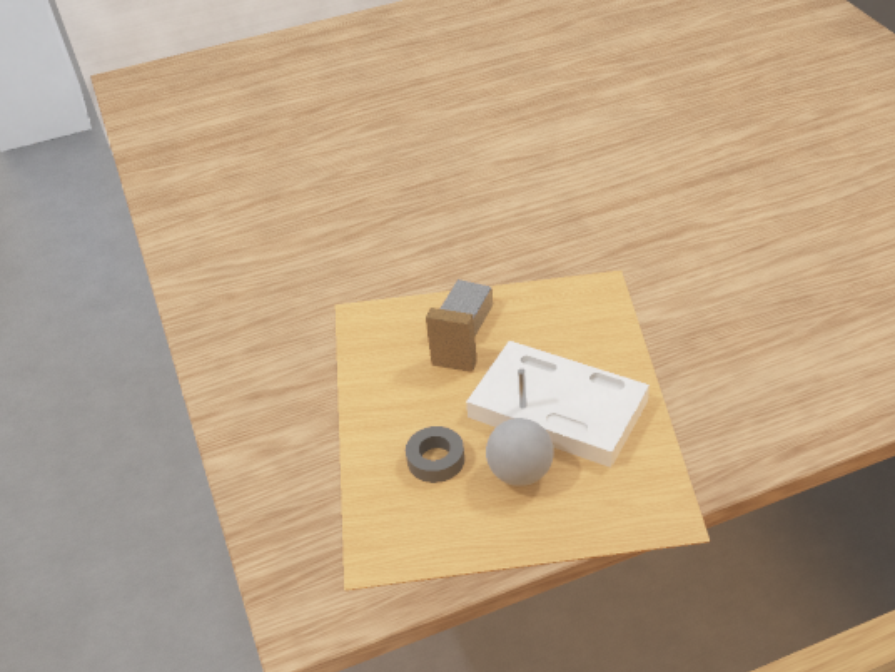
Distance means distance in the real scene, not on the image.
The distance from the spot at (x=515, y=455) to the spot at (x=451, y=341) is 186 millimeters.
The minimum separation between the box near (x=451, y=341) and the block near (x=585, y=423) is 26 millimeters.
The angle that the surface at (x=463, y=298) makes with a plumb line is 90°.
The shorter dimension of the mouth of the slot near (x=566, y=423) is 16 millimeters.
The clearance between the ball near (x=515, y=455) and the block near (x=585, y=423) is 12 millimeters.
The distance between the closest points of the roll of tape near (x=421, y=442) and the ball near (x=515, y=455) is 28 millimeters.
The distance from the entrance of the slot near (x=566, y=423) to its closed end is 4 millimeters.
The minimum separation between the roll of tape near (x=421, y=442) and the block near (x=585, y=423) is 36 millimeters.
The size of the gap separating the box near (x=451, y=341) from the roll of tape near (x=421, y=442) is 99 millimeters.
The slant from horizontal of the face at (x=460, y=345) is 90°.
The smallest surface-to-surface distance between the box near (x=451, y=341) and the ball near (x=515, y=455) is 119 millimeters.
